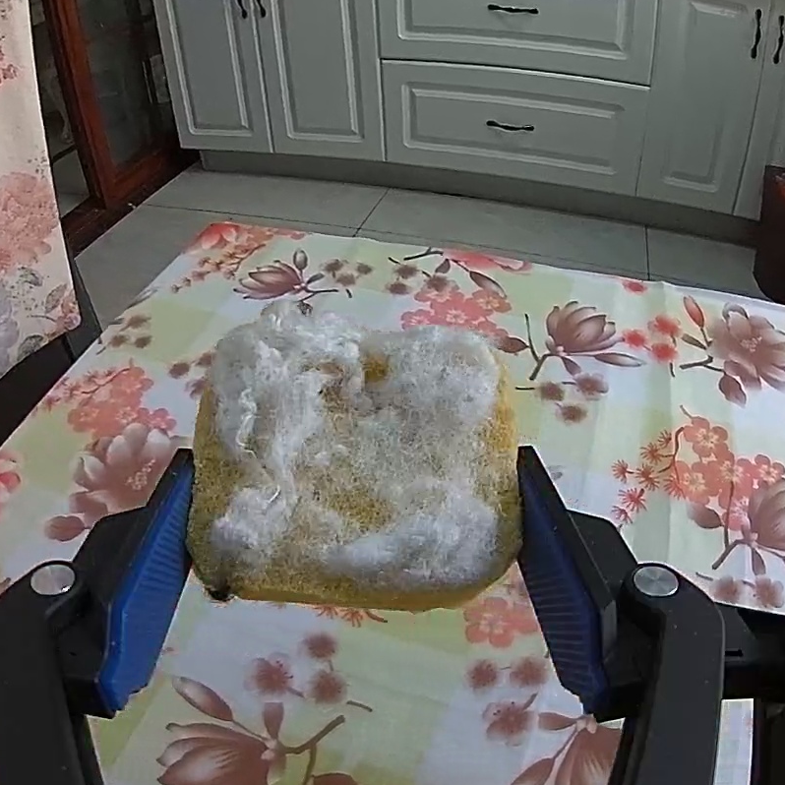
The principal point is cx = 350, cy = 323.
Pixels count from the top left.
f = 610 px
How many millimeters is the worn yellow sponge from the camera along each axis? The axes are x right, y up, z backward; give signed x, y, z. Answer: (0, -24, -97)
